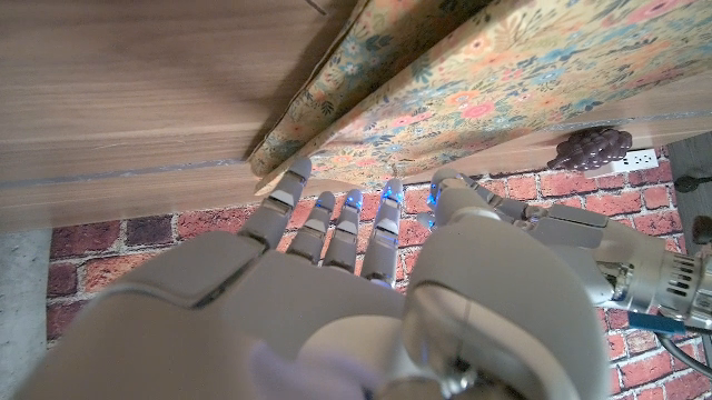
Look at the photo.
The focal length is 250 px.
distance camera to the toy grapes at x=589, y=149 (centimetres): 37.1
lens-to-point at x=95, y=131 distance (centimetres): 19.2
the toy grapes at x=589, y=149 / the point at x=220, y=268 distance (centimetres): 49.7
